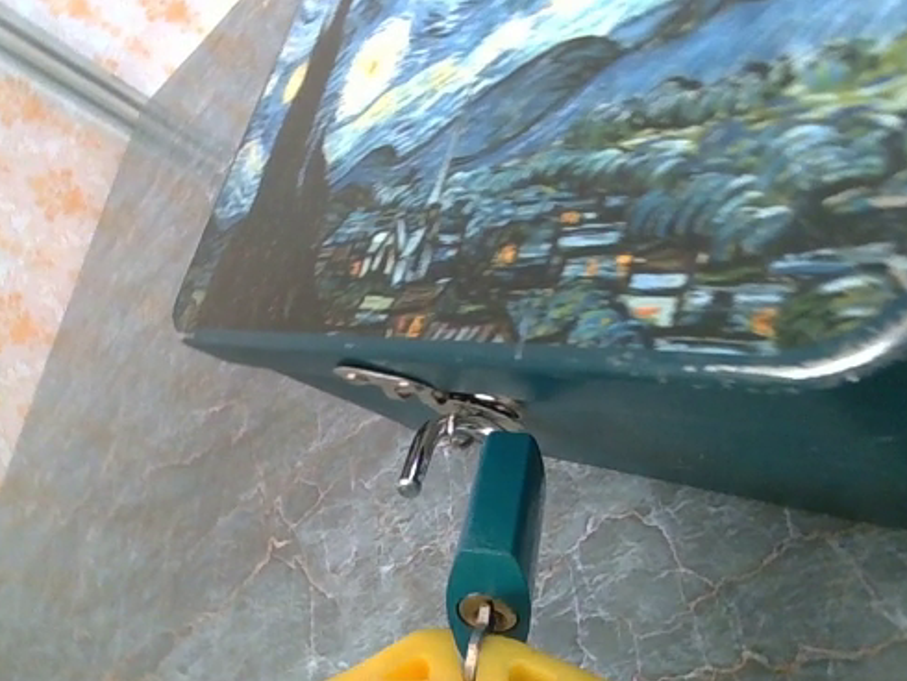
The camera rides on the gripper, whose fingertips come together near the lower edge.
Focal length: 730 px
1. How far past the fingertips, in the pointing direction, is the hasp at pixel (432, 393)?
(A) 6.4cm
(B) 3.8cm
B
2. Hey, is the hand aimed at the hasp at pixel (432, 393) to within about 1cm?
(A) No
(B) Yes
A
